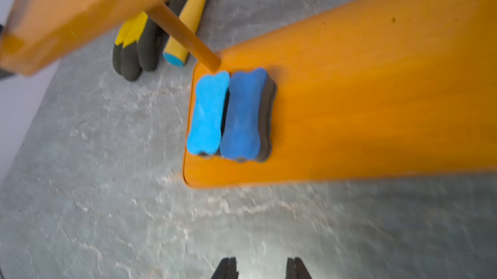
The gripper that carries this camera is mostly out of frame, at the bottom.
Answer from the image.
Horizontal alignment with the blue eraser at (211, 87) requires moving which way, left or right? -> Left
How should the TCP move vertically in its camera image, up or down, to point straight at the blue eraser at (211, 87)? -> Up
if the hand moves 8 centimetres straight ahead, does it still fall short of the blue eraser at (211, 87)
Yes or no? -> Yes
